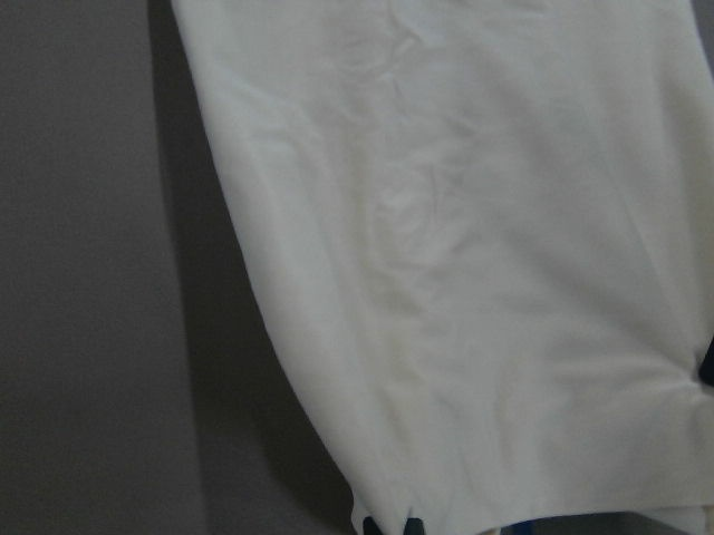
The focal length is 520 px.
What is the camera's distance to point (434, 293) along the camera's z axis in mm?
222

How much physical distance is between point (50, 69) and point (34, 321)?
95 mm

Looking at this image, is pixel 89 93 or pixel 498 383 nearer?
pixel 89 93

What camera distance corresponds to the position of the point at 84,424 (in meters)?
0.185

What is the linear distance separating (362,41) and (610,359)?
18.8 cm

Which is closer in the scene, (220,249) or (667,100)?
(220,249)

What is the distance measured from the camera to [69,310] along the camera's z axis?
0.188 meters

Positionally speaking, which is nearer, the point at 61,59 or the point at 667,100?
the point at 61,59

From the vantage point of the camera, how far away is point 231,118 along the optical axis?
193mm

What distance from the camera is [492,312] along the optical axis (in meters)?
0.232

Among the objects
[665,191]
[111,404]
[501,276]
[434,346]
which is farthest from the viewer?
[665,191]

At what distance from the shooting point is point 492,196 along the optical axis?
0.804ft

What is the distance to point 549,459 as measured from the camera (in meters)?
0.225

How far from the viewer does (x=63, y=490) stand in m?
0.181

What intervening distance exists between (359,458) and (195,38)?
0.549ft

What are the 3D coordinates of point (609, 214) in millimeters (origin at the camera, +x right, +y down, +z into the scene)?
(128, -28, 262)

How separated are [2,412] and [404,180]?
0.580 feet

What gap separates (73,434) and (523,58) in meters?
0.260

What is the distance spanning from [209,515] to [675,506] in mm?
204

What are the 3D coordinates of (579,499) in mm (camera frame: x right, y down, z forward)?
(97, 100, 226)

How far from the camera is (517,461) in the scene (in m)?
0.216

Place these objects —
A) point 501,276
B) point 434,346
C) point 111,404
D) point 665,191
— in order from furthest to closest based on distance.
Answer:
1. point 665,191
2. point 501,276
3. point 434,346
4. point 111,404

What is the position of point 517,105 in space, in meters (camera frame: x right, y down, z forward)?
(0.079, -0.081, 0.256)
